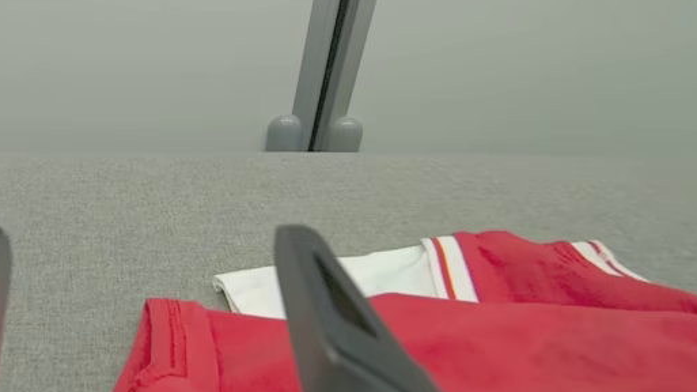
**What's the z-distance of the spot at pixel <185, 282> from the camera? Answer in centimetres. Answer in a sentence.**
The depth of the spot at pixel <185, 282> is 32.3cm.

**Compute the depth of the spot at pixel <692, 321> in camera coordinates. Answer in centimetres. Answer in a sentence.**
The estimated depth of the spot at pixel <692, 321> from the camera is 29.1cm.

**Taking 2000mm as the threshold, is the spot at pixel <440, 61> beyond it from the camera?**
nope

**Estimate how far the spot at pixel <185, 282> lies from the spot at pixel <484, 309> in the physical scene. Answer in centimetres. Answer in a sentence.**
Going straight from the spot at pixel <484, 309> to the spot at pixel <185, 282> covers 13.5cm.

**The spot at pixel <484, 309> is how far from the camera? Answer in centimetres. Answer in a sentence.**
Looking through the camera, the spot at pixel <484, 309> is about 29.1cm away.

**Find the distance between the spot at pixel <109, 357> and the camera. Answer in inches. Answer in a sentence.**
The distance between the lens and the spot at pixel <109, 357> is 10.7in.

